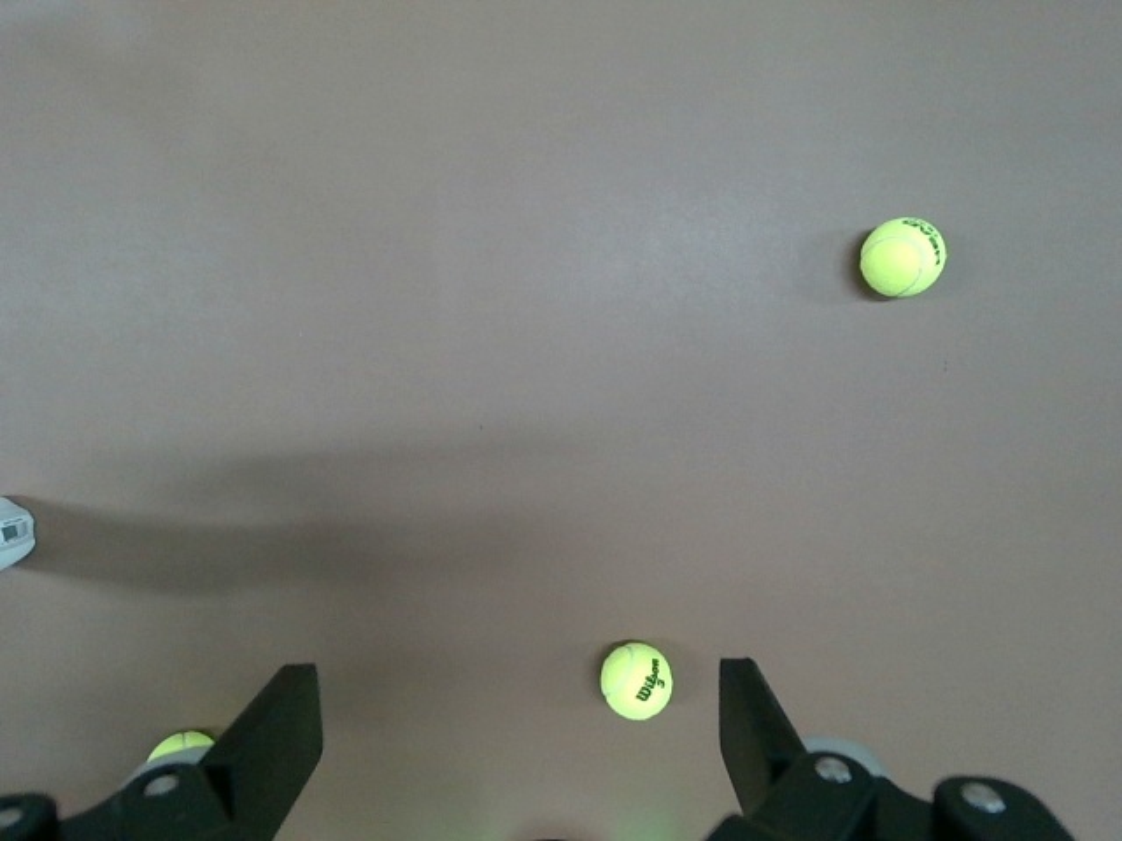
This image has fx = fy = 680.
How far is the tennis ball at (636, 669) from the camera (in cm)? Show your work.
Real size ≈ 7.0 cm
Opposite edges: (636, 642), (636, 720)
Size in the image = 720 − 642 = 78 px
Depth = focal length × real size / size in the image = 680 × 7.0 / 78 = 61.0 cm
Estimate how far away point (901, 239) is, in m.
0.563
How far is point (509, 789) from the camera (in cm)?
70.4
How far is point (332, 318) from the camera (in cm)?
64.0
